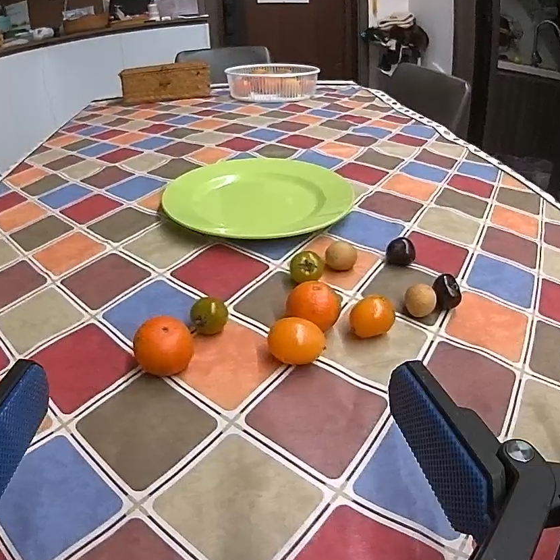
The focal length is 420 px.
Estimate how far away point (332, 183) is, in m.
0.48
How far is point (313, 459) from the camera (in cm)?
20.4
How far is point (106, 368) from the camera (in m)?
0.28
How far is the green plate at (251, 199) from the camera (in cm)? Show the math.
True size ≈ 21.6 cm
Edge pixels: (162, 198), (353, 198)
Size in the image = 353 − 162 = 191 px
Distance = focal length × true size ÷ size in the image = 420 × 21.6 ÷ 191 = 47.5 cm
